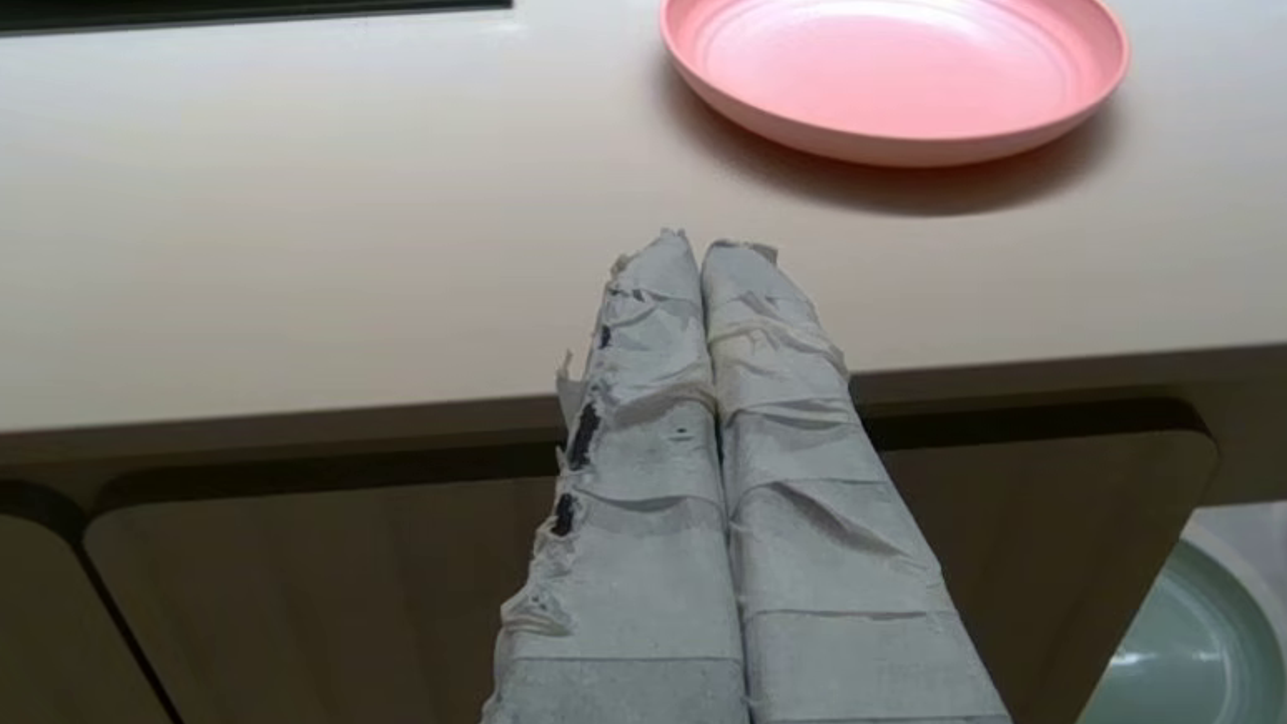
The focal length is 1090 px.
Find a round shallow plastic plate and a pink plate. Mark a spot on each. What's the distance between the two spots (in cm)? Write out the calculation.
Round shallow plastic plate: pixel (1186, 709), depth ≈ 69.7 cm
Pink plate: pixel (898, 49), depth ≈ 49.5 cm
Difference in the image plane ≈ 44.4 cm
Depth difference = 69.7 − 49.5 = 20.2 cm
Straight-line distance = √(difference in the image plane² + depth difference²) = √(44.4² + 20.2²) = 48.8 cm
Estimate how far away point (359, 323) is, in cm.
36.8
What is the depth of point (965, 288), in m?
0.378
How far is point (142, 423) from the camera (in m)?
0.335
